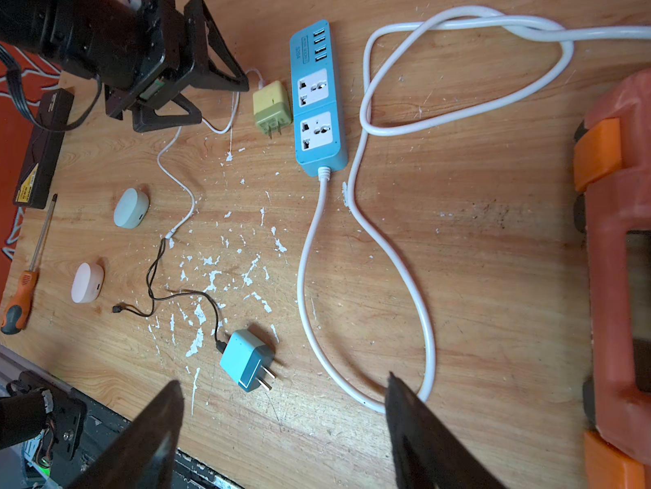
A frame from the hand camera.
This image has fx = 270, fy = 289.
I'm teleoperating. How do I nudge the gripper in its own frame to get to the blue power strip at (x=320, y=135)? Right: 1.3 inches; up: 2.0 inches; forward: 9.3 inches
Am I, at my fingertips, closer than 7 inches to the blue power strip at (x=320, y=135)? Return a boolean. False
